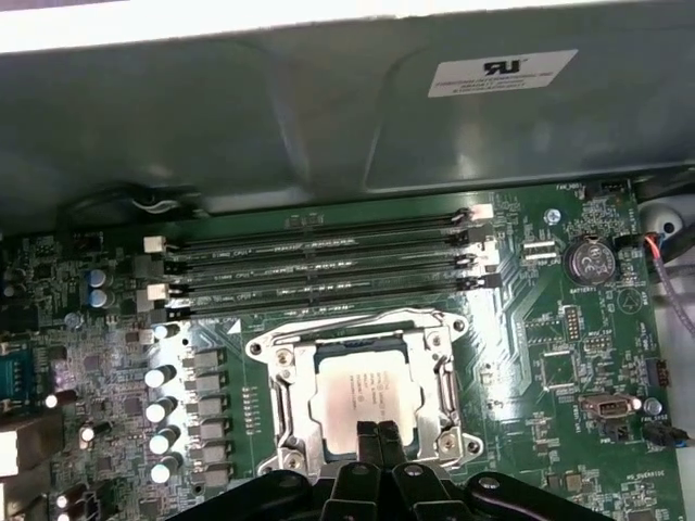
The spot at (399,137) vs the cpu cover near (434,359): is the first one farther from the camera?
no
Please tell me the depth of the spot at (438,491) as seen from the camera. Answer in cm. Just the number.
9.7
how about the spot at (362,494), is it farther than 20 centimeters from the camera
no
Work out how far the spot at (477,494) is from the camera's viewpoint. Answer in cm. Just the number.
10.1
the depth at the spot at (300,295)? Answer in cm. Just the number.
19.9
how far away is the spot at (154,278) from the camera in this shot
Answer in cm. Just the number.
18.4
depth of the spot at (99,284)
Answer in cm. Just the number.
19.0
